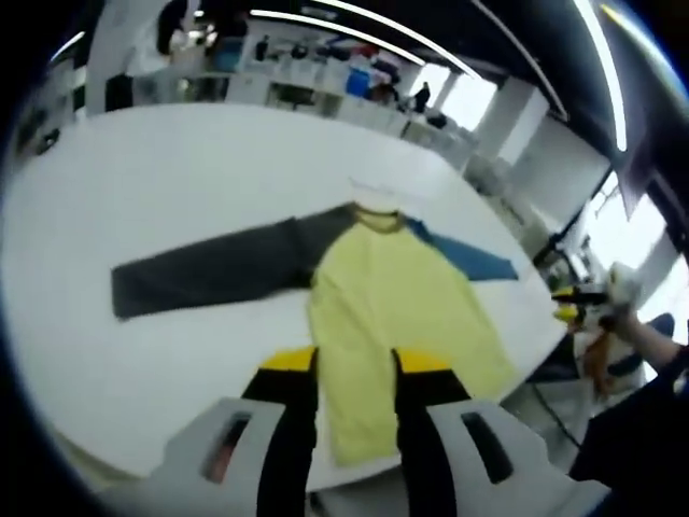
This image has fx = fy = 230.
(1) If I'm looking through this camera, how far away is point (343,255)?
A. 25.5 inches
B. 8.6 inches
C. 14.8 inches
Solution: C
(2) Work out how far point (349,157) is from the camera's viewpoint.
A. 51.5 inches
B. 27.1 inches
C. 14.3 inches
Solution: B
(3) How long would a straight line from point (172,157) to point (198,236) be?
A. 6.8 inches
B. 21.2 inches
C. 12.0 inches
D. 37.3 inches
Solution: C
(4) What is the distance between the camera and point (222,375)?
A. 3.1 inches
B. 2.0 inches
C. 4.9 inches
D. 7.7 inches
Solution: D
(5) what is distance of point (454,142) to the camera
A. 17.7 inches
B. 53.2 inches
C. 30.7 inches
D. 92.3 inches
Solution: D
